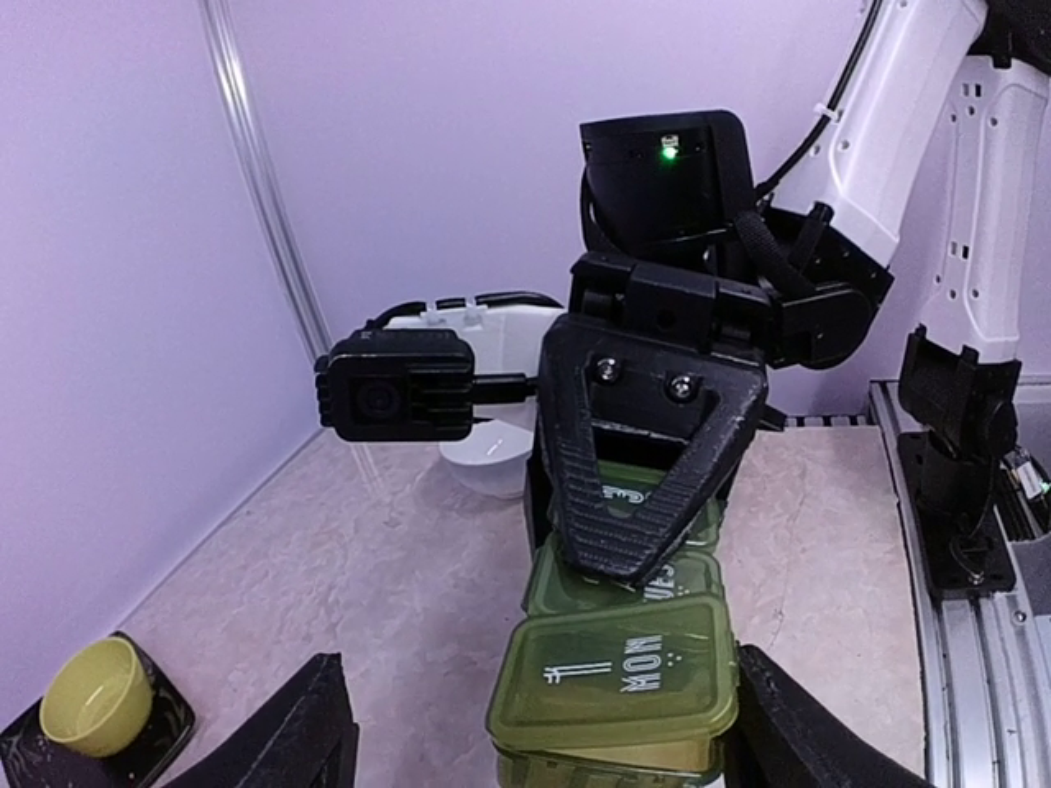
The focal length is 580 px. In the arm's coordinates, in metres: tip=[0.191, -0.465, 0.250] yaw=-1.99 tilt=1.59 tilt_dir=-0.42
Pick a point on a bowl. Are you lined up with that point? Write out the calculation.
Bowl: pixel (501, 468)
Spot straight below the gripper: (534, 681)
Error right in the image ≈ -0.063 m
Error up in the image ≈ 0.366 m
Image right, in the arm's axes = (cos(yaw), sin(yaw)) = (cos(-1.99), sin(-1.99)) = (-0.407, -0.913)
Image up, in the arm's axes = (-sin(yaw), cos(yaw)) = (0.913, -0.407)
Move = error right × image right + error up × image up = -0.063 × (-0.407, -0.913) + 0.366 × (0.913, -0.407) = (0.360, -0.091) m
Goal = tip + move = (0.191, -0.465) + (0.360, -0.091) = (0.551, -0.556) m
Length of the move = √(0.360² + (-0.091)²) = 0.371 m
Lined up (within 0.02 m)? 0.371 ≥ 0.02, so no
